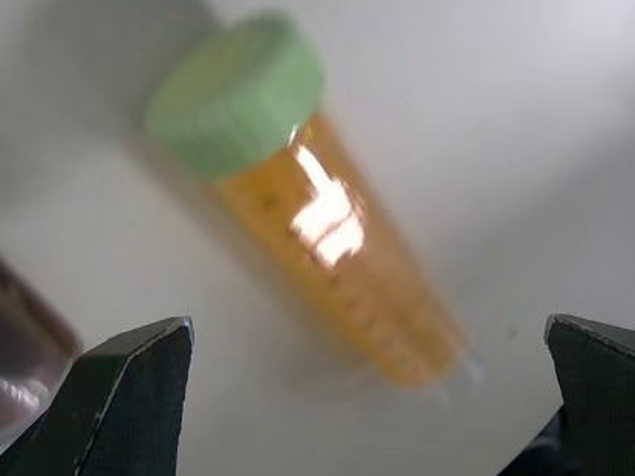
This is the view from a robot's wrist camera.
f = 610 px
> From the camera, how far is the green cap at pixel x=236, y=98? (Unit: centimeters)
10.4 centimeters
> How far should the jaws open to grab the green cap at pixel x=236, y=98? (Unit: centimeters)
3.2 centimeters
